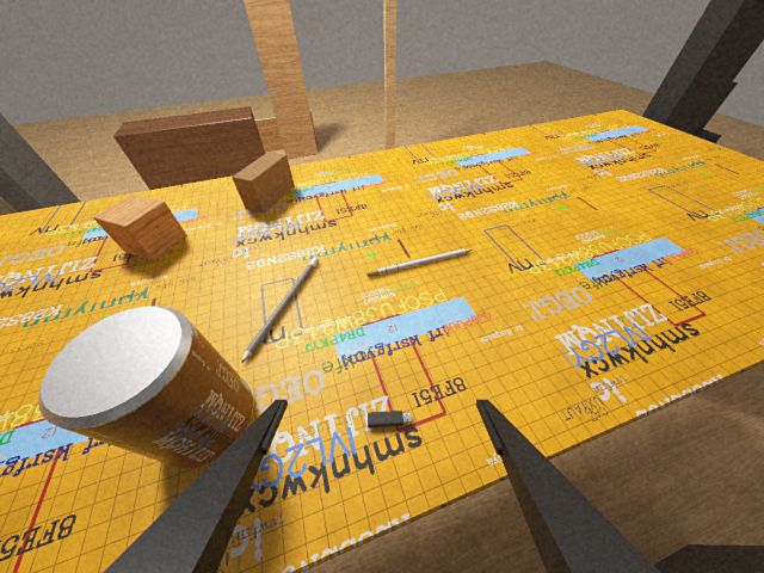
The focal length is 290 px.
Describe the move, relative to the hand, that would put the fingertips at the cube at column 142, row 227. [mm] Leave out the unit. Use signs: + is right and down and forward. -289, -62, 227
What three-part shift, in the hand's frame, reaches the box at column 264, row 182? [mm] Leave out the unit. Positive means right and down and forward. -172, -114, 323
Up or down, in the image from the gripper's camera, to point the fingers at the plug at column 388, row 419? down
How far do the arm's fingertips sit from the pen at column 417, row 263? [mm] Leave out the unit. 221
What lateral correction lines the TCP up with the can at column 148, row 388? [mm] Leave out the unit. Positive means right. -119
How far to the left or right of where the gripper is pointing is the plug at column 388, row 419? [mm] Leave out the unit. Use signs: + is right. 5
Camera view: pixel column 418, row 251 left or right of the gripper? right
